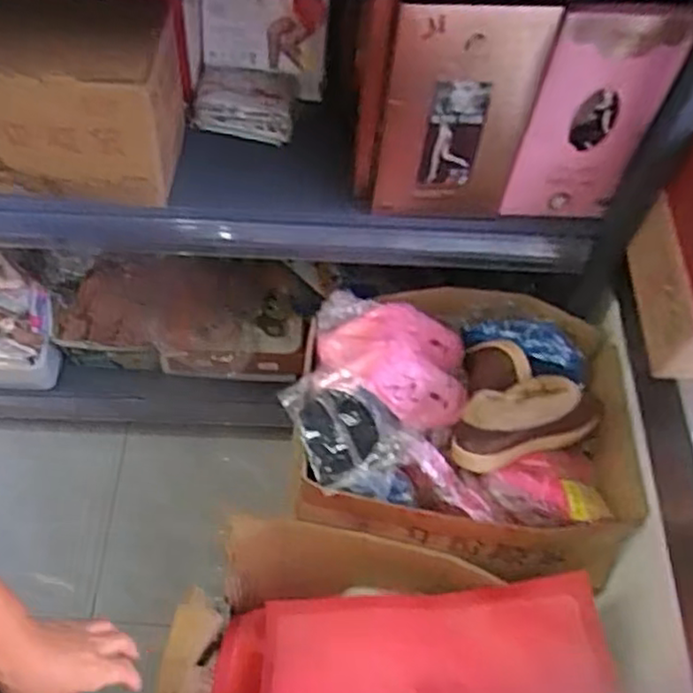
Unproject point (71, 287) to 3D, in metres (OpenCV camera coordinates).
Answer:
(-0.501, -0.100, 1.228)

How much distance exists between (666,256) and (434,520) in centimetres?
39.7

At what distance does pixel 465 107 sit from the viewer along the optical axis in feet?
2.771

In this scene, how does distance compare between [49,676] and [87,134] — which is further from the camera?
[87,134]

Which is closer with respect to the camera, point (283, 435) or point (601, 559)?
point (601, 559)

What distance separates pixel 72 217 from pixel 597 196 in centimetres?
67.5

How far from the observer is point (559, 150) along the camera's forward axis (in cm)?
88.9

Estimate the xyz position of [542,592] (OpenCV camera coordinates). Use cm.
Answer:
(25.0, 32.0, 86.7)

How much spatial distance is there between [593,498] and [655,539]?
9.3cm

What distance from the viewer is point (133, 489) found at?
4.396 ft

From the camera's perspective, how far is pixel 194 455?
1336 millimetres

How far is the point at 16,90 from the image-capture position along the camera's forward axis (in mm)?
805

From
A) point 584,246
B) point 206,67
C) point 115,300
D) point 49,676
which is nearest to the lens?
point 49,676

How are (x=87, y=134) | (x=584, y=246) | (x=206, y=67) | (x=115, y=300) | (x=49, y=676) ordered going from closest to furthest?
(x=49, y=676) < (x=87, y=134) < (x=584, y=246) < (x=206, y=67) < (x=115, y=300)

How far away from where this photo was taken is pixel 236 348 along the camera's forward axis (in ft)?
3.977

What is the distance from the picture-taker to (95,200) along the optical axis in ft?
2.982

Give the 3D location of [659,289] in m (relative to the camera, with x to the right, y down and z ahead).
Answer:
(0.344, -0.054, 0.825)

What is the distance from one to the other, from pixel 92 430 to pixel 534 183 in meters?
0.909

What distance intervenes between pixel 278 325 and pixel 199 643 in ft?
1.823

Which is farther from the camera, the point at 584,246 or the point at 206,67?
the point at 206,67

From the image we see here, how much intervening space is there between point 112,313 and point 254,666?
66.5 centimetres

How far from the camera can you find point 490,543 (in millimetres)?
886

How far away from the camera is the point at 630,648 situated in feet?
2.978
